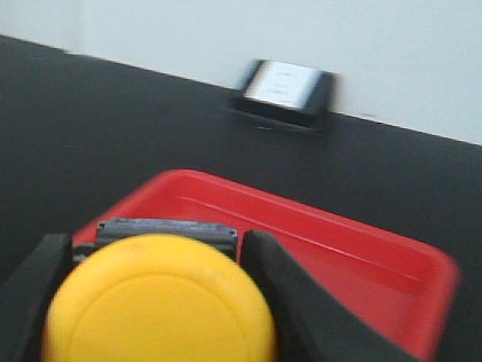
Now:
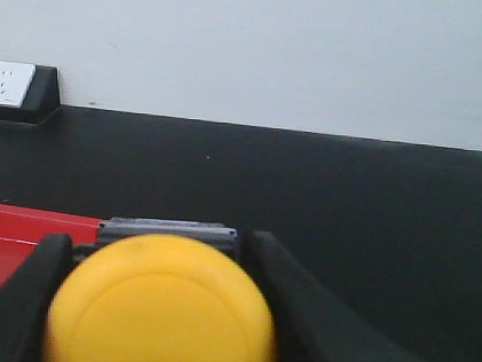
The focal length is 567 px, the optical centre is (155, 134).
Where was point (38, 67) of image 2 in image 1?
[321, 72]
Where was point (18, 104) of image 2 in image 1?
[294, 107]
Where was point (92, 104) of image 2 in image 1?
[366, 116]
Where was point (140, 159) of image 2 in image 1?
[430, 182]
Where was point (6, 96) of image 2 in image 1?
[282, 97]
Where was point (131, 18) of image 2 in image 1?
[433, 31]
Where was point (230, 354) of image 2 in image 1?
moved
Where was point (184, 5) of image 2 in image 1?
out of view
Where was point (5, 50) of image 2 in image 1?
[284, 53]
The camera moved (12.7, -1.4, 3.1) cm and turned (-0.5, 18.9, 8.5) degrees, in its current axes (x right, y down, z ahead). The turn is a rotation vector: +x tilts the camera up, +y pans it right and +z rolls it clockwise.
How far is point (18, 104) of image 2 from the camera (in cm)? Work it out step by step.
Same point in image 1: (294, 107)
Lens distortion: small
Without the rotation = (294, 107) rotated by (0.5, -18.9, -8.5) degrees = (99, 97)
Shift in x = 99 - 18 = 81 px
Pixels from centre = 99 - 155 = -56 px
Depth = (focal length · move right - pixels from centre · move ahead) / shift = (567 · 12.7 - (-56) · 3.1) / 81 = (7200.9 - (-173.6)) / 81 = 7374.5 / 81 = 91.0 cm
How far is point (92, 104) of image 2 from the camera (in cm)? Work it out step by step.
Same point in image 1: (366, 116)
Lens distortion: small
Without the rotation = (366, 116) rotated by (0.5, -18.9, -8.5) degrees = (166, 97)
Shift in x = 166 - 92 = 74 px
Pixels from centre = 166 - 155 = 11 px
Depth = (focal length · move right - pixels from centre · move ahead) / shift = (567 · 12.7 - 11 · 3.1) / 74 = (7200.9 - 34.1) / 74 = 7166.8 / 74 = 96.8 cm
